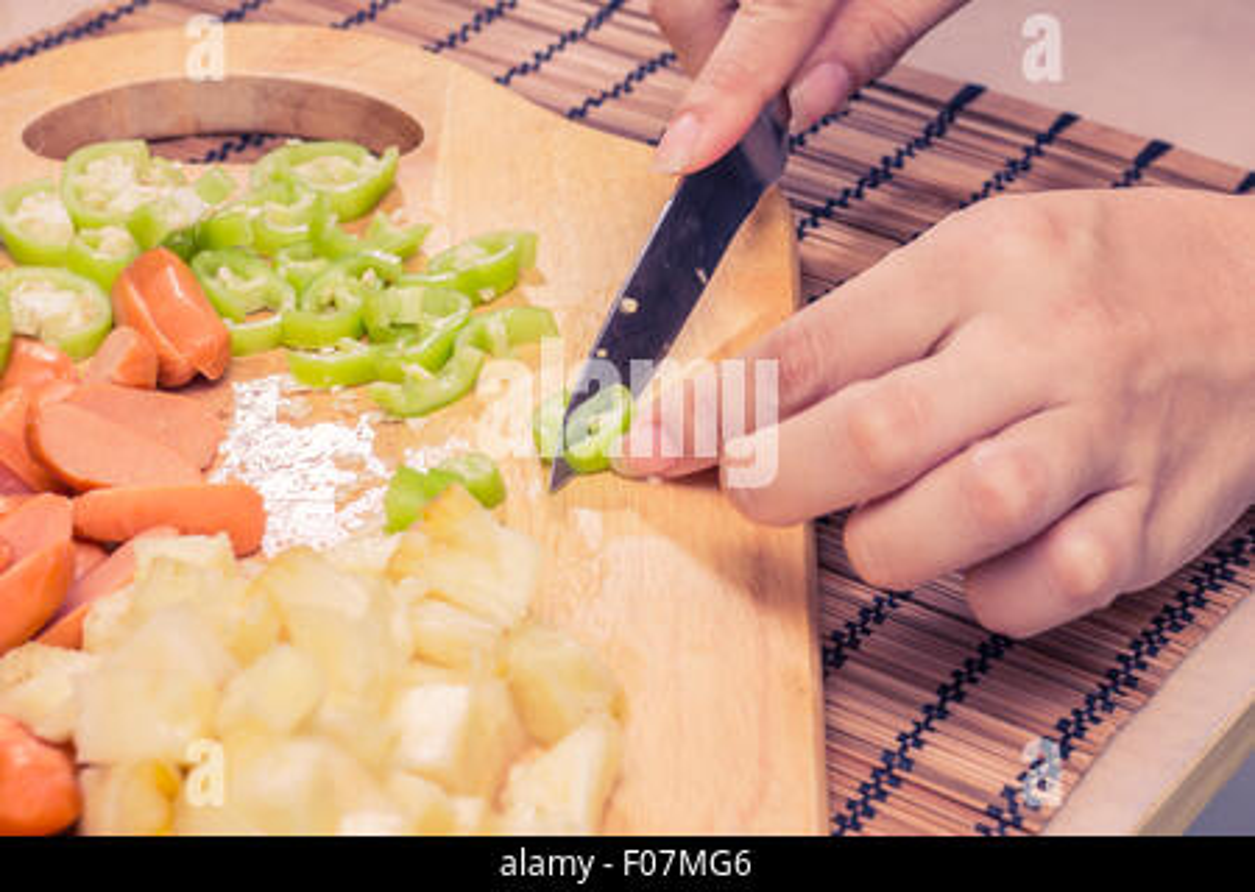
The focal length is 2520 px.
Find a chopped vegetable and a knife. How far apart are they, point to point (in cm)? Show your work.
Chopped vegetable: at (174, 511), depth ≈ 49.9 cm
Knife: at (681, 263), depth ≈ 55.0 cm
Offset across the image ≈ 11.5 cm
Depth offset = 55.0 − 49.9 = 5.1 cm
Distance = √(offset across the image² + depth offset²) = √(11.5² + 5.1²) = 12.6 cm
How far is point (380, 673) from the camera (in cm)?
45.1
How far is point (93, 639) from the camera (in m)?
0.470
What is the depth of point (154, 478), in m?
0.510
